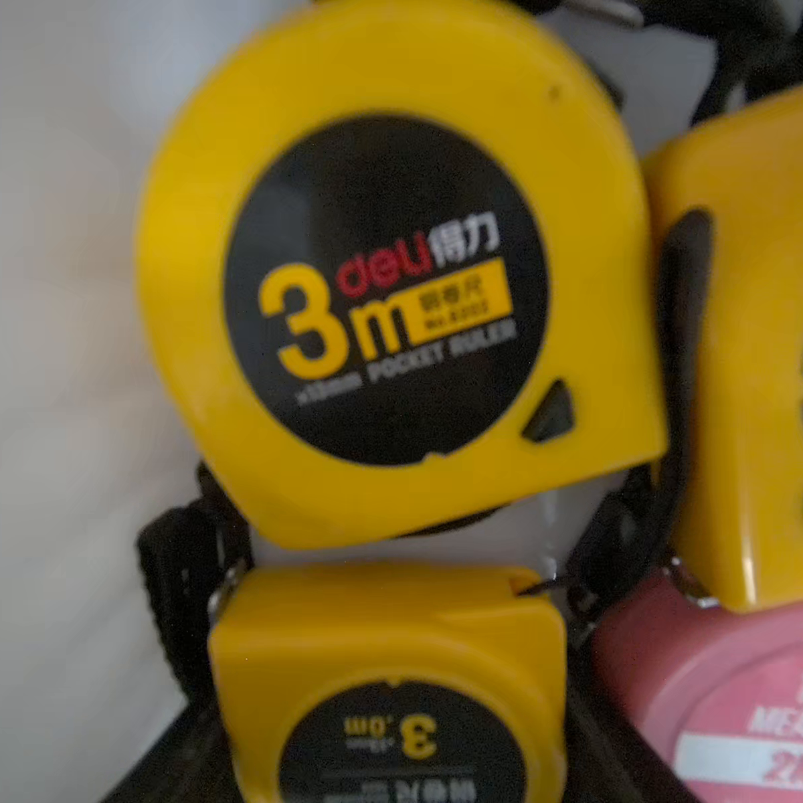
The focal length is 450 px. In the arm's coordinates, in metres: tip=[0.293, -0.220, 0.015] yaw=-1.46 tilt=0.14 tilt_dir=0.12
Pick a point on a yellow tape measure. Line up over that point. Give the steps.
Yellow tape measure: pixel (386, 625)
Spot straight below the gripper: (402, 672)
Offset right in the picture: about -0.003 m
Offset up in the picture: about 0.029 m
Picture right, in the arm's axes = (cos(yaw), sin(yaw)) = (cos(-1.46), sin(-1.46)) = (0.111, -0.994)
Picture up, in the arm's axes = (-sin(yaw), cos(yaw)) = (0.994, 0.111)
Move = offset right * picture right + offset up * picture up = -0.003 * (0.111, -0.994) + 0.029 * (0.994, 0.111) = (0.028, 0.006) m
Target = tip + move = (0.293, -0.220) + (0.028, 0.006) = (0.321, -0.214) m
Distance to move = sqrt(0.028^2 + 0.006^2) = 0.029 m
Lined up already (within 0.02 m)? 0.029 >= 0.02, so no
